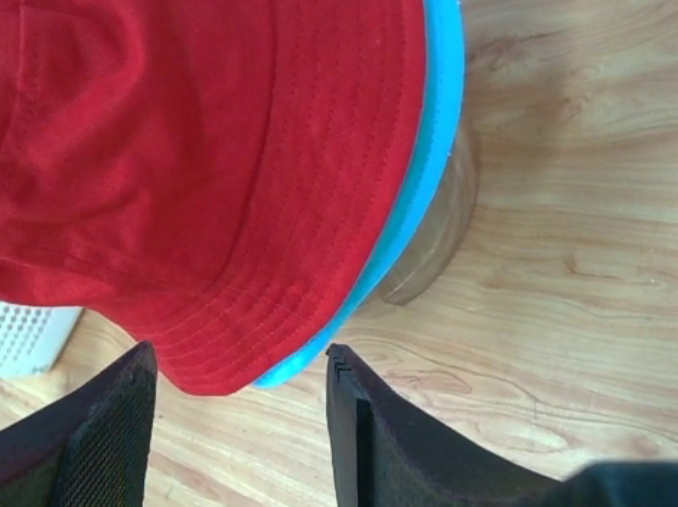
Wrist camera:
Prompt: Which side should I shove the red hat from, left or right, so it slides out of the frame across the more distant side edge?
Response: left

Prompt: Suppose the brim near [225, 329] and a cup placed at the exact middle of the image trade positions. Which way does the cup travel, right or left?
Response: left

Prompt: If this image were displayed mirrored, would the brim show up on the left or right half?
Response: right

